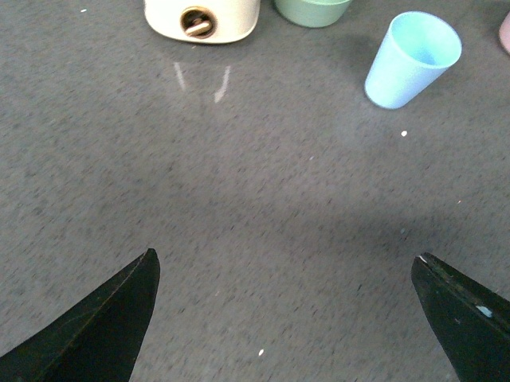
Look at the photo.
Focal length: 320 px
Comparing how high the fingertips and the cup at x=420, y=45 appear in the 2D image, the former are lower.
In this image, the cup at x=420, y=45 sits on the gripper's right.
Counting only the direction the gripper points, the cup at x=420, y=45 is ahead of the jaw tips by 12.0 inches.
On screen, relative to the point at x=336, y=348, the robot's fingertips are higher.
